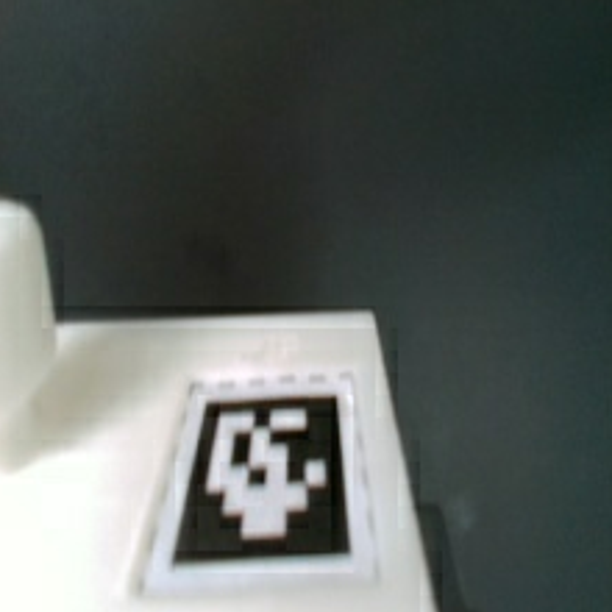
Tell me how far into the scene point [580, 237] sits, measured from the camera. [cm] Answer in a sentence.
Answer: Point [580, 237] is at a depth of 14.3 cm.
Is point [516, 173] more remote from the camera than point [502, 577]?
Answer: no
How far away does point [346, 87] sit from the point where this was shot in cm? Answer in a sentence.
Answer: Point [346, 87] sits 13.4 cm from the camera.
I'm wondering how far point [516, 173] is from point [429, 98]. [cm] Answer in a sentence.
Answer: The 3D distance between point [429, 98] and point [516, 173] comes to 3.2 cm.
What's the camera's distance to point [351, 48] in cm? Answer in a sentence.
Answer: Seen from the camera, point [351, 48] lies at a depth of 13.1 cm.
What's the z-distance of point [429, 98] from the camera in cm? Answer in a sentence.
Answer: Point [429, 98] sits 13.4 cm from the camera.
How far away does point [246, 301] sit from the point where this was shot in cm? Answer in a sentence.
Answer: Judging by eye, point [246, 301] is 14.8 cm from the camera.
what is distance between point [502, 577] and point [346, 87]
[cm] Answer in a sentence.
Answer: distance from point [502, 577] to point [346, 87] is roughly 12.3 cm
